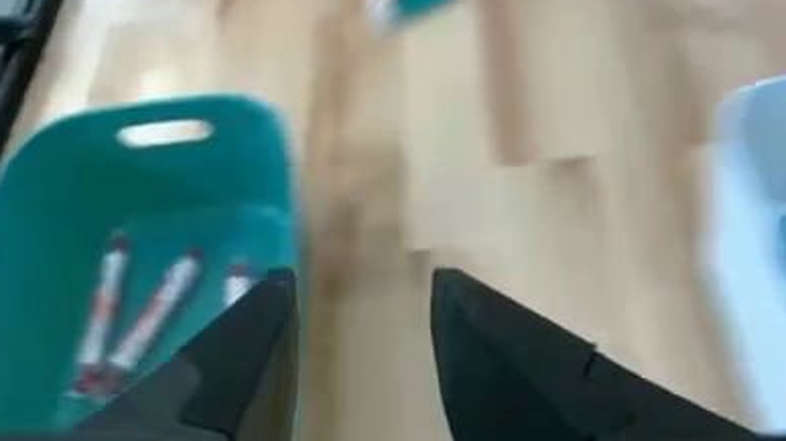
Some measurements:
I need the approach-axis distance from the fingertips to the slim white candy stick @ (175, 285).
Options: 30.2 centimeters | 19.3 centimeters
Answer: 19.3 centimeters
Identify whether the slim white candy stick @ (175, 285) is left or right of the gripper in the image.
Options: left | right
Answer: left
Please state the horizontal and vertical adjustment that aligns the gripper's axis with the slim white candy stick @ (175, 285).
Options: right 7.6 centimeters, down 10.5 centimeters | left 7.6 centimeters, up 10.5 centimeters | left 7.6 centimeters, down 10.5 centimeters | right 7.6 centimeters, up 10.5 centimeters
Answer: left 7.6 centimeters, down 10.5 centimeters
